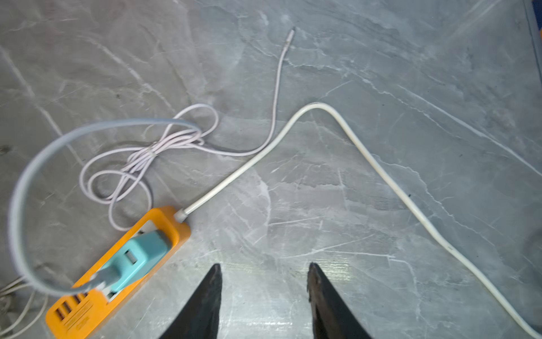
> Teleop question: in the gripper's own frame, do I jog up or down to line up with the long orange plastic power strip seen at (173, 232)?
down
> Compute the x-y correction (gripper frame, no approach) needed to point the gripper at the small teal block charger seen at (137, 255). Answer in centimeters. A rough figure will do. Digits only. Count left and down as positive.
[+12, +6]
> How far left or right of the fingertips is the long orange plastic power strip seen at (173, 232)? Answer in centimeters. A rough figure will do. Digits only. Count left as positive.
+10
